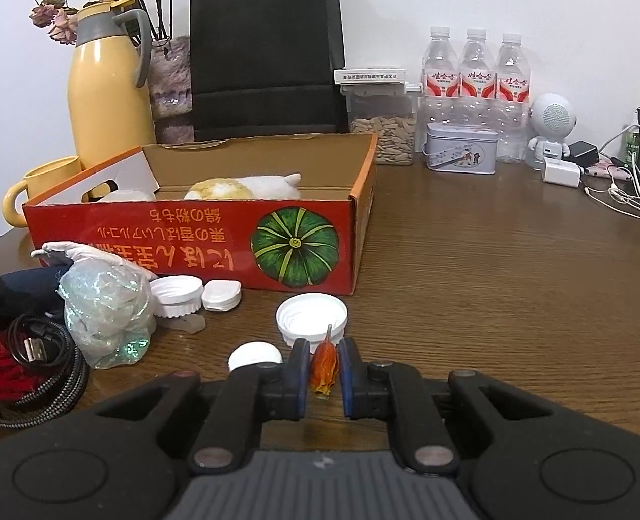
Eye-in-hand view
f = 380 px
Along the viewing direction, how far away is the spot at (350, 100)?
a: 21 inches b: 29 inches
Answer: a
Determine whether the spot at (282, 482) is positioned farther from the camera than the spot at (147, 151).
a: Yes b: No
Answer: b
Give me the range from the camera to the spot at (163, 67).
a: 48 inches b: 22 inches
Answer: b
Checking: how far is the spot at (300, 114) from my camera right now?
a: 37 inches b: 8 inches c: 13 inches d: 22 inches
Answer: d
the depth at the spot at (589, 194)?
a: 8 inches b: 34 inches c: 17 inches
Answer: c
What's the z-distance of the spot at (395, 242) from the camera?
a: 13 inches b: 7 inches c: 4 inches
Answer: a
